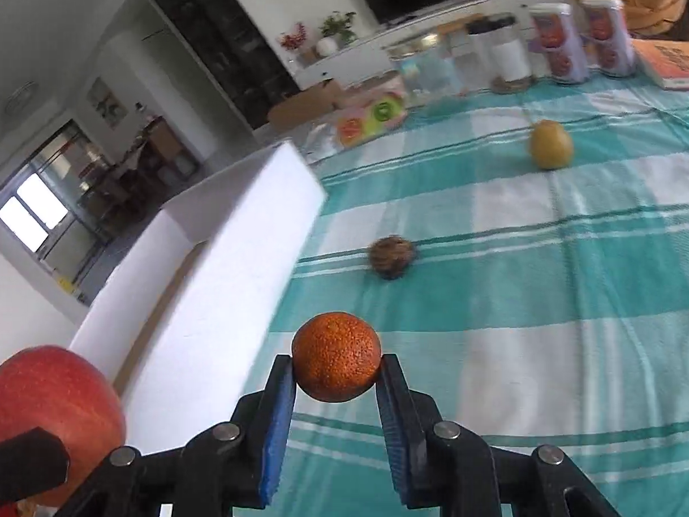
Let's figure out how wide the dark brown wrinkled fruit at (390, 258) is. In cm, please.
3.9cm
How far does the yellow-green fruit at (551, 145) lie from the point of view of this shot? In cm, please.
26.3cm
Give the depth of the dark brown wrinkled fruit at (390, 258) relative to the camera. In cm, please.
29.3cm
